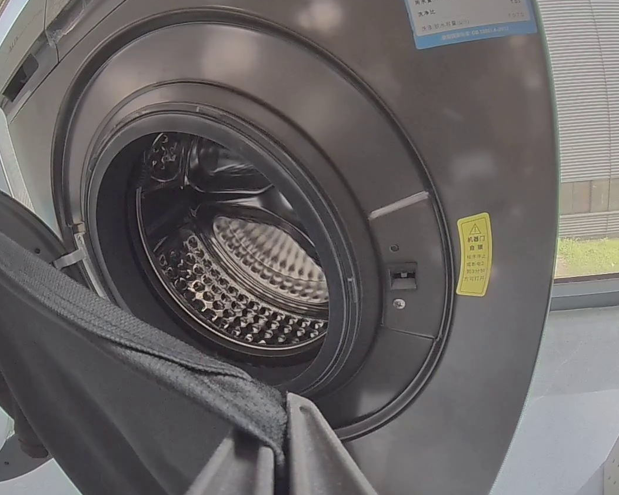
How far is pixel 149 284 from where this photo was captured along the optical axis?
1.335ft

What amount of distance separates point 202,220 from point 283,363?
15.69 inches

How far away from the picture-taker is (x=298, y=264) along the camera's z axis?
61.5cm

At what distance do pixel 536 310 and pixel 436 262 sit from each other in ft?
0.26

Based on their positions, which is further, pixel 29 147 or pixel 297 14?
pixel 29 147

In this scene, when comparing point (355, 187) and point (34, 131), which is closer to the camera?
point (355, 187)

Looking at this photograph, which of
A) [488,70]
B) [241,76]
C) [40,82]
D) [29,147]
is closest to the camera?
[488,70]

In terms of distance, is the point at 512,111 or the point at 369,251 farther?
the point at 369,251

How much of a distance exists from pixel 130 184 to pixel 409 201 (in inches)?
12.87

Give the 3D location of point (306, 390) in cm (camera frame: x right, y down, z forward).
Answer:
(-0.1, 14.4, 29.3)

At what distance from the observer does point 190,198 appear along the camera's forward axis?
0.61 meters

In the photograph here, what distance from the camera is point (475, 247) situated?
0.599 feet

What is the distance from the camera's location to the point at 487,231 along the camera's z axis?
17.6 centimetres

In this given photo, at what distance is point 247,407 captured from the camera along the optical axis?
74 mm

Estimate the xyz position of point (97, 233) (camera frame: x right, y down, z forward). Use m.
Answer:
(-0.257, -0.015, 0.319)

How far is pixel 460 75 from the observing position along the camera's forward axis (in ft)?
0.48

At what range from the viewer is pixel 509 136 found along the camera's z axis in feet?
0.49

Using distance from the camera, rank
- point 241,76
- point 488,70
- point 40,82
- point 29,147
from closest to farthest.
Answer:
point 488,70, point 241,76, point 40,82, point 29,147

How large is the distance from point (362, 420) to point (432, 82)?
297mm

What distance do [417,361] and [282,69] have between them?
0.24 m

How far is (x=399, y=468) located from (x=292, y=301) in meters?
0.39

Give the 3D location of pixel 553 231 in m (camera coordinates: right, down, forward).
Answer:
(0.150, -0.009, 0.162)

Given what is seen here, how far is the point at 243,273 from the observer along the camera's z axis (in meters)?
0.65
